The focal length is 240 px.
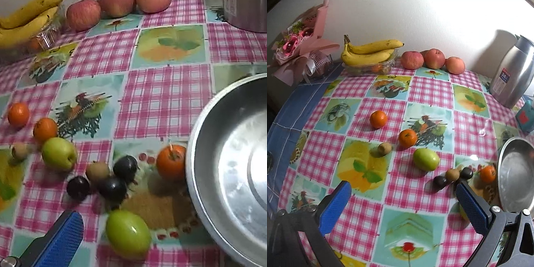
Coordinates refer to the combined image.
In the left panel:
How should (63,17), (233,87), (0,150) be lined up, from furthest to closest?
(63,17) > (0,150) > (233,87)

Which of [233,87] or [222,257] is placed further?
[233,87]

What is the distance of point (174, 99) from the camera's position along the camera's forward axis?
11.93 inches

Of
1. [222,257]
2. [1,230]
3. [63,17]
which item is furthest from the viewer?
[63,17]

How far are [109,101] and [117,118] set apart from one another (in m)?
0.036

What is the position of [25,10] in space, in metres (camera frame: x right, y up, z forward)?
(-0.268, 0.283, 0.469)

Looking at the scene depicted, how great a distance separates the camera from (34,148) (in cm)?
33.3

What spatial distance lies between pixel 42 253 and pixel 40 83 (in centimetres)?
39.3

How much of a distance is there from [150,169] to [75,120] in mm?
142

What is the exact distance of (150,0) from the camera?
0.429 meters

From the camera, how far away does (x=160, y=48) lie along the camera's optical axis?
0.372 meters

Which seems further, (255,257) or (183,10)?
(183,10)

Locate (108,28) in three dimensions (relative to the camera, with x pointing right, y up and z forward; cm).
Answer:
(-5.9, 21.6, 46.5)

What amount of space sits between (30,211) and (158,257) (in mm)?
170

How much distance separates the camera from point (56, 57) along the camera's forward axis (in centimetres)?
45.2

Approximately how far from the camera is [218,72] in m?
0.312

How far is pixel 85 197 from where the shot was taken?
262mm

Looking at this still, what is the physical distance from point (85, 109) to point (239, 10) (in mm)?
298

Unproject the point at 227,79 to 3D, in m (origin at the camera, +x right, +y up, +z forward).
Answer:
(0.125, 0.075, 0.299)

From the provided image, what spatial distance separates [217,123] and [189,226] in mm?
113

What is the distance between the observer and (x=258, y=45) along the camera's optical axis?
32.2 centimetres

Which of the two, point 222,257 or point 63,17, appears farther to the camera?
point 63,17

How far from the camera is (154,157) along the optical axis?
0.870 feet
